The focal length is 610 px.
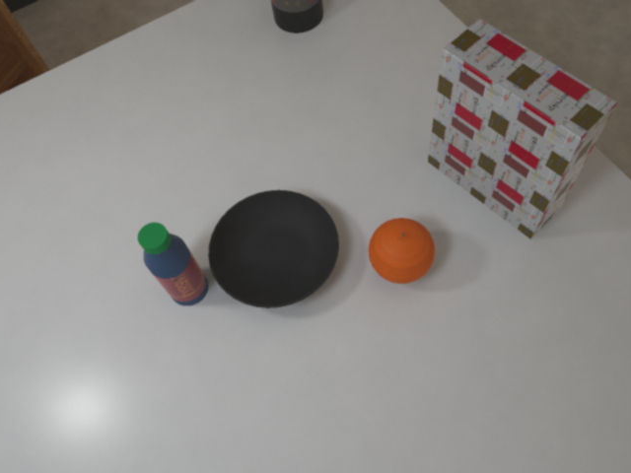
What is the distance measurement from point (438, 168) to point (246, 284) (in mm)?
283

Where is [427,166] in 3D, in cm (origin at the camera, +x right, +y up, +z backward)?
(14.4, 9.1, -78.1)

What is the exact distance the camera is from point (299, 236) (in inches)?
29.39

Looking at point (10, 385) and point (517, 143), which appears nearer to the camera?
point (517, 143)

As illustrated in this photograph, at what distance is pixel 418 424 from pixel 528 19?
177.9cm

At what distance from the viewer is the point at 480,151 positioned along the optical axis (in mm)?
676

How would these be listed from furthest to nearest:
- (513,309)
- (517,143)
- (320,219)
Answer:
(320,219)
(513,309)
(517,143)

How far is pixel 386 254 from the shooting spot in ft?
2.17

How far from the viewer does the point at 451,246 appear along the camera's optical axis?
2.382 ft

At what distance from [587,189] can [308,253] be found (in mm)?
354

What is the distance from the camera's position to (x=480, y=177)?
28.07 inches

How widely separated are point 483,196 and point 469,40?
20.2cm

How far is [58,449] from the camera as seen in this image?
658mm

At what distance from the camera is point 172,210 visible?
78.4cm

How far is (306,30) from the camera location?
0.91 m

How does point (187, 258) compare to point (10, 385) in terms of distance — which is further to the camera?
point (10, 385)

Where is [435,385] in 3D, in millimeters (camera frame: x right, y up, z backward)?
(129, -161, -653)

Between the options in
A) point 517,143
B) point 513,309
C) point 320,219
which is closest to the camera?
point 517,143

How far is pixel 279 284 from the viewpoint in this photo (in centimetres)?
71.9

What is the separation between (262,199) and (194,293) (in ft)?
0.47

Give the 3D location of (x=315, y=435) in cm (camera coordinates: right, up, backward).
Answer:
(0.0, -20.9, -64.0)

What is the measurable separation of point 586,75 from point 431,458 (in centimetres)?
164.8
